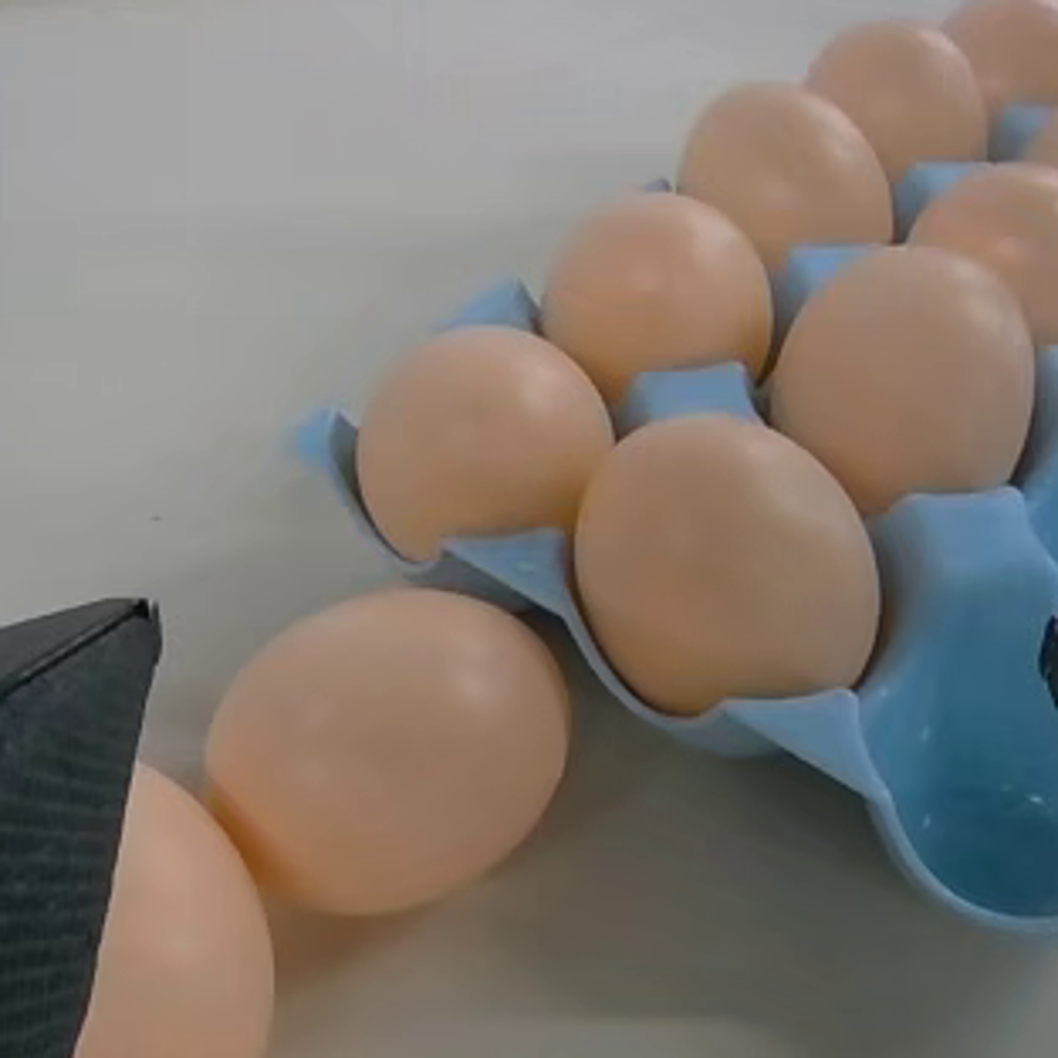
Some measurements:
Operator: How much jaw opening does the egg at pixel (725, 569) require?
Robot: roughly 38 millimeters
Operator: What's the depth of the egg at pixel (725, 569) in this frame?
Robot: roughly 167 millimeters
